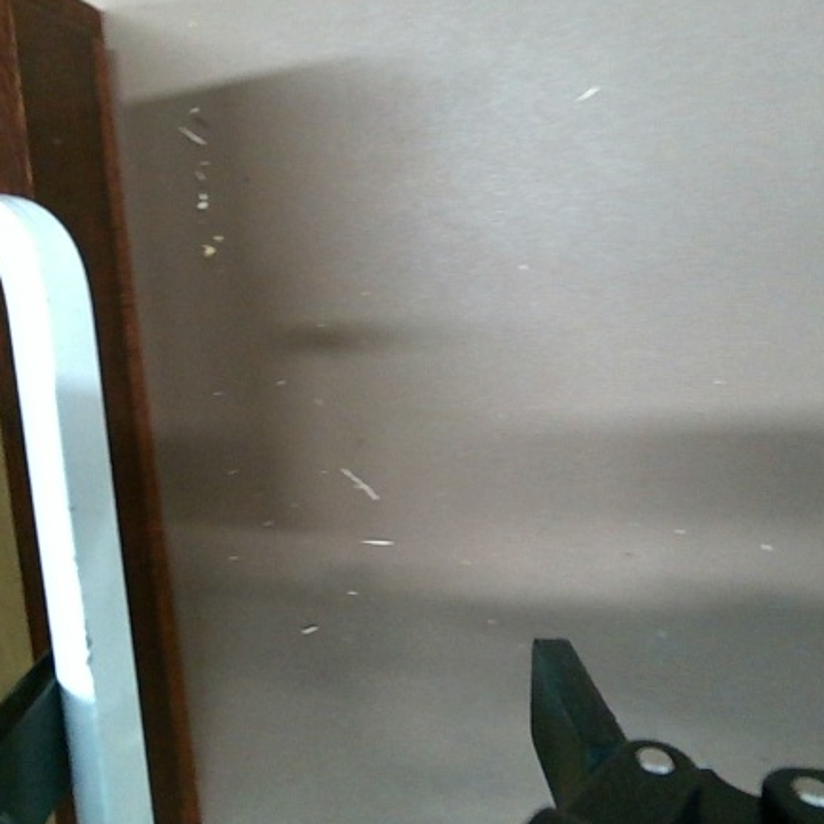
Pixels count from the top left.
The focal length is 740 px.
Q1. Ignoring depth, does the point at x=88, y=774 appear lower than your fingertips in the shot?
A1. Yes.

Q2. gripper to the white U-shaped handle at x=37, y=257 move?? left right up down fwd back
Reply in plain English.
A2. Estimate: 4.3 centimetres to the left, 8.7 centimetres up and 3.7 centimetres back.

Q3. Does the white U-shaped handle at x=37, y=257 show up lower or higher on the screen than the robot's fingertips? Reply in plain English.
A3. In the picture, the white U-shaped handle at x=37, y=257 appears higher than the robot's fingertips.

